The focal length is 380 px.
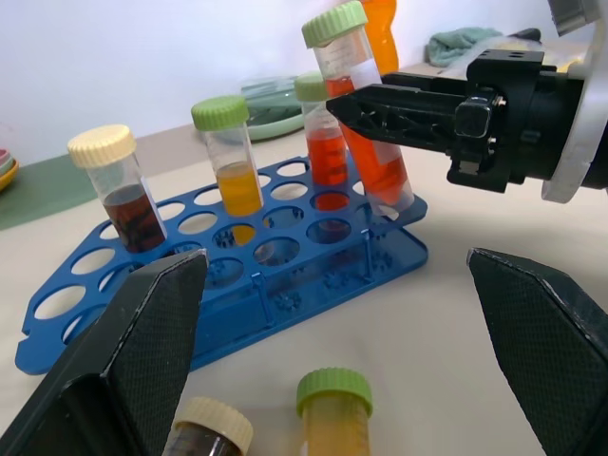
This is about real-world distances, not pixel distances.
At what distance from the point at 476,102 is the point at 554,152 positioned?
4.2cm

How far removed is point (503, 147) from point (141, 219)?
204 millimetres

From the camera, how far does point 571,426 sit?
6.4cm

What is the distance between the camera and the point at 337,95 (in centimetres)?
20.5

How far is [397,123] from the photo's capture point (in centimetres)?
18.1

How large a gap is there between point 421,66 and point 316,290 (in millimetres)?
624

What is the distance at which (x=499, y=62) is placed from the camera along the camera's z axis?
156mm

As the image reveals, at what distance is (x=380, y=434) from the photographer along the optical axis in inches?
6.64

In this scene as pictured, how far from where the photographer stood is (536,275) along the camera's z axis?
7.4cm

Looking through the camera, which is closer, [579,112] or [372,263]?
[579,112]

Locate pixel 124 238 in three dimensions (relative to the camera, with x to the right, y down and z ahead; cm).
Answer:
(-11.4, 0.5, 23.8)

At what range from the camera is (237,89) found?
63.4 centimetres

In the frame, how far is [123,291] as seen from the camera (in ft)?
0.234

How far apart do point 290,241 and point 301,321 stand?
0.164 ft

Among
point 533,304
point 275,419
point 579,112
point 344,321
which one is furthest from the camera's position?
point 344,321

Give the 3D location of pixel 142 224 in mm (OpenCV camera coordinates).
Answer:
(-102, -4, 236)

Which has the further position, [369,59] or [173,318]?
[369,59]
